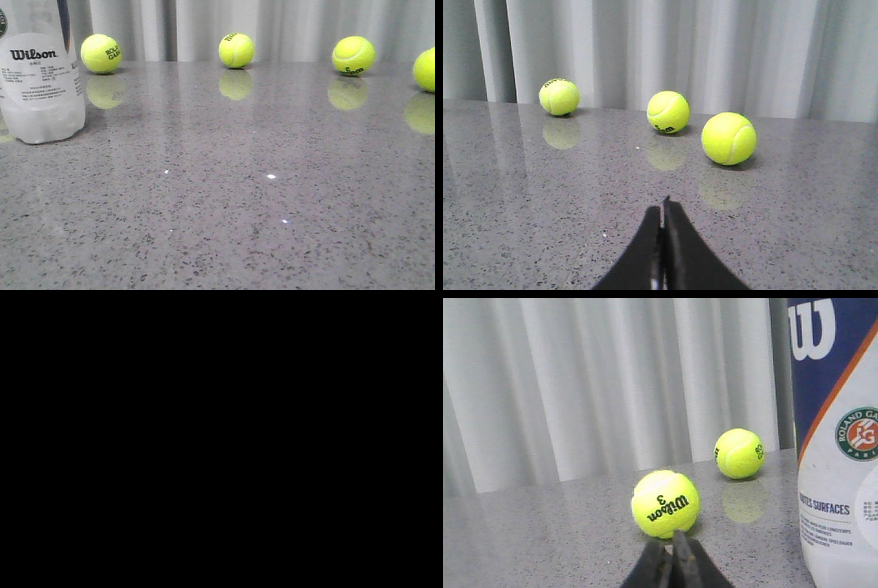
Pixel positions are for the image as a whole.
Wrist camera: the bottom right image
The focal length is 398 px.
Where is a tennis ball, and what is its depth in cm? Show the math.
Location: (664, 504)
Opposite edges: (633, 517), (696, 488)
Span in the image = sqrt((696 - 633)^2 + (517 - 488)^2) = 69 px
True span: about 6.7 cm
Distance from the camera = focal length * true span / span in the image = 398 * 6.7 / 69 = 38.6 cm
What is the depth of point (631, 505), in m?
0.392
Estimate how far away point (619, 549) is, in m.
0.397
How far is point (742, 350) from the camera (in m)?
0.640
